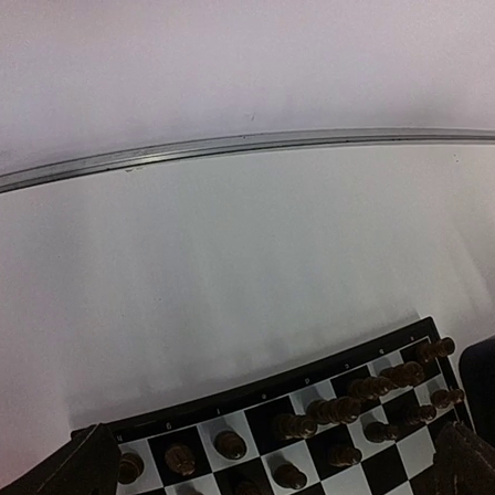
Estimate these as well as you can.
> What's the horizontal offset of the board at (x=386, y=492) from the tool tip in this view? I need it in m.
0.078 metres right
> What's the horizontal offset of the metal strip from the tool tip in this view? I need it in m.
0.065 metres right
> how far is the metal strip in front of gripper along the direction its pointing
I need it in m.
0.347 metres
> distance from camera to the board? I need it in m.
0.223 metres
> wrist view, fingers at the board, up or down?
down
